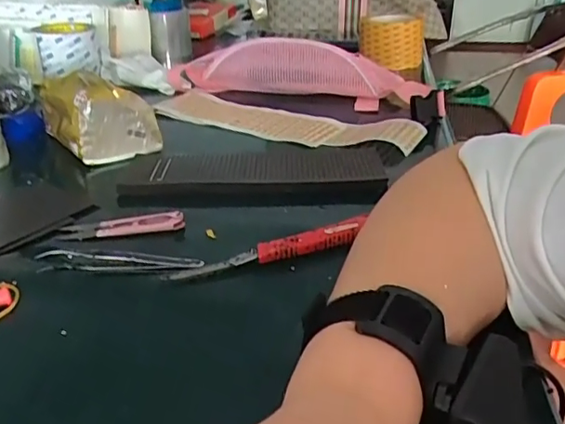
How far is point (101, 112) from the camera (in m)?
0.59
